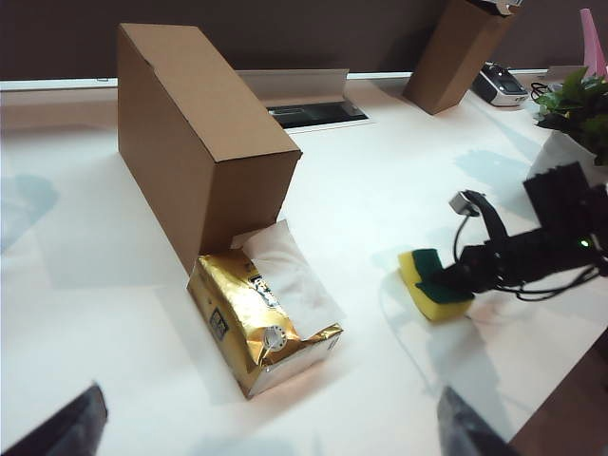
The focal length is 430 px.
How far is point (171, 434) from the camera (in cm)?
36.3
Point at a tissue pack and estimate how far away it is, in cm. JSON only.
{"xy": [264, 351], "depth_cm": 38.1}
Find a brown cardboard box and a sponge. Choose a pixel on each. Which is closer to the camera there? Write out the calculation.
Brown cardboard box: at (207, 156), depth ≈ 36.6 cm
Sponge: at (438, 301), depth ≈ 54.6 cm
Compare the depths: 36.6 < 54.6
Answer: brown cardboard box
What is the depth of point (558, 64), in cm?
164.6
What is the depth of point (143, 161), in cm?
50.6
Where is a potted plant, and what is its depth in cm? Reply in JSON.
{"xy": [575, 109], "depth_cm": 79.7}
